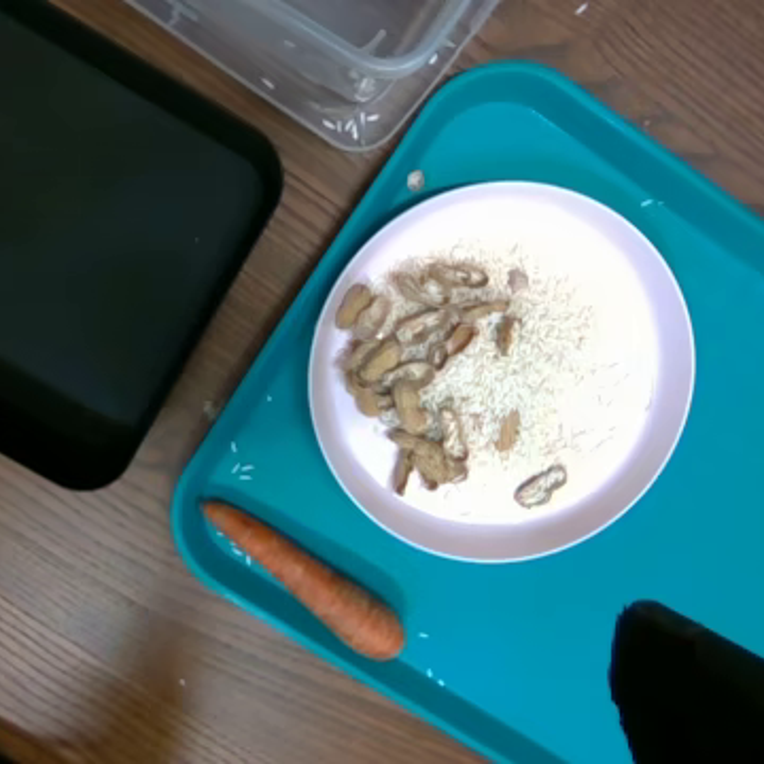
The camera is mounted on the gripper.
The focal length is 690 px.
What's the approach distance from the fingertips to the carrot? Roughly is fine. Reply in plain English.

That'd be 0.19 m.

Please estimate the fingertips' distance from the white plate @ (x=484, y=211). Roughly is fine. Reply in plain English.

Around 0.28 m to the white plate.

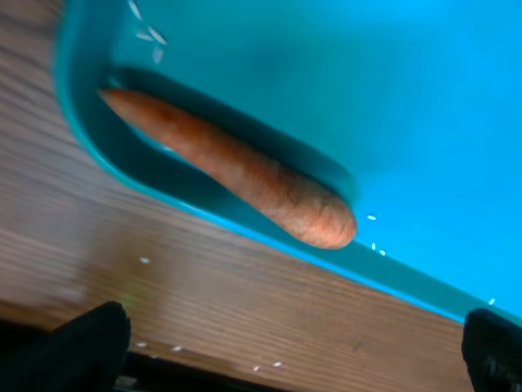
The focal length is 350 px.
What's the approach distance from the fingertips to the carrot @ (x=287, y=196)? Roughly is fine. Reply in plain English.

That'd be 0.07 m.

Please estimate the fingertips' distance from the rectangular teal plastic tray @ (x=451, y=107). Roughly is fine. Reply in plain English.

Around 0.12 m to the rectangular teal plastic tray.

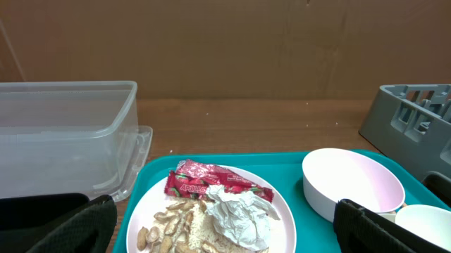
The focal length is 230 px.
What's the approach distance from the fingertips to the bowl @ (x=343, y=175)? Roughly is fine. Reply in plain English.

That'd be 0.20 m.

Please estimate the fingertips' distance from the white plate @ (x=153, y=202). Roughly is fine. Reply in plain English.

Around 0.23 m to the white plate @ (x=153, y=202).

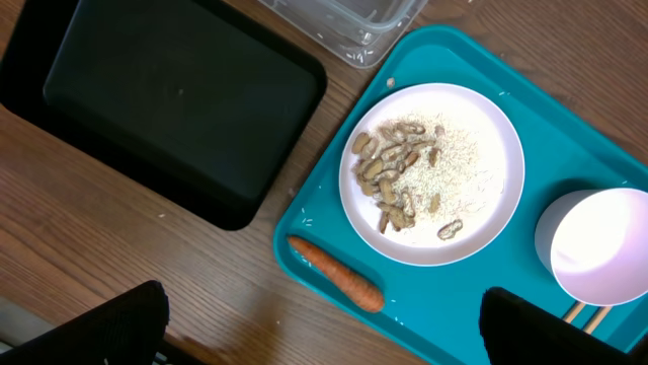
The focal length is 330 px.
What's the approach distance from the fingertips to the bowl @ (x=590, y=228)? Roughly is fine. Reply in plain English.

That'd be 0.22 m.

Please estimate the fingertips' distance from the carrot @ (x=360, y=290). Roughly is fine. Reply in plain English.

Around 0.27 m to the carrot.

